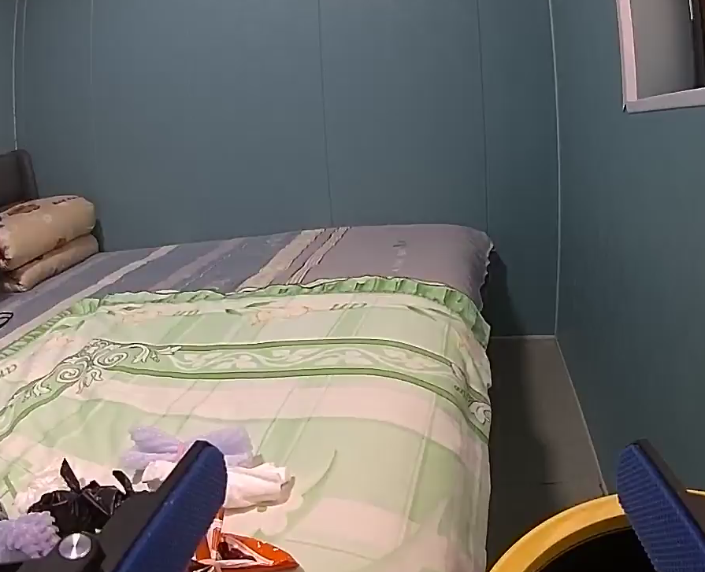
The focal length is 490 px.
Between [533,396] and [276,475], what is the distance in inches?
47.70

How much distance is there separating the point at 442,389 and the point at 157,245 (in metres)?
1.869

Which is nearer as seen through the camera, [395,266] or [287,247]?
[395,266]

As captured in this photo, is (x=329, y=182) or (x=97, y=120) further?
(x=97, y=120)

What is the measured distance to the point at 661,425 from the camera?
662 mm

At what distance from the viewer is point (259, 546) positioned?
0.325 meters

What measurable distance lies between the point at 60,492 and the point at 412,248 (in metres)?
1.199

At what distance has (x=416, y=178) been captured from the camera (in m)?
1.756

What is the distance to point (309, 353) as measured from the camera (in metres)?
0.669

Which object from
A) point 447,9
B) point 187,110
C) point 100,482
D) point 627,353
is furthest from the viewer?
point 187,110

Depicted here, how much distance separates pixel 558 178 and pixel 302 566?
163.8 centimetres

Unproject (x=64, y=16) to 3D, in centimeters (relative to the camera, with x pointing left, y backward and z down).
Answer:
(155.0, -189.8, -139.0)

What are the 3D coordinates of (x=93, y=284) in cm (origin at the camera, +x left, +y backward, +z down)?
(91.8, -153.2, -1.4)

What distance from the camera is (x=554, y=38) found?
146.7 centimetres

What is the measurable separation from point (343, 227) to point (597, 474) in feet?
4.066

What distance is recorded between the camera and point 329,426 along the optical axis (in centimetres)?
48.8

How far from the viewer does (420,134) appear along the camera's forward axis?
170.3 centimetres

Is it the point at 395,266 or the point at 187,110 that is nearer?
the point at 395,266

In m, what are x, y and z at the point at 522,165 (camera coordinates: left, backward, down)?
(-0.605, -1.640, -0.444)

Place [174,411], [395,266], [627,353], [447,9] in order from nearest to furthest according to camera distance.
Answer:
[174,411], [627,353], [395,266], [447,9]

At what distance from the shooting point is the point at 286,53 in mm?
1727

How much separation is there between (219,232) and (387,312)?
142.5 cm

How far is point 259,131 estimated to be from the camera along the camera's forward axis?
1847 mm
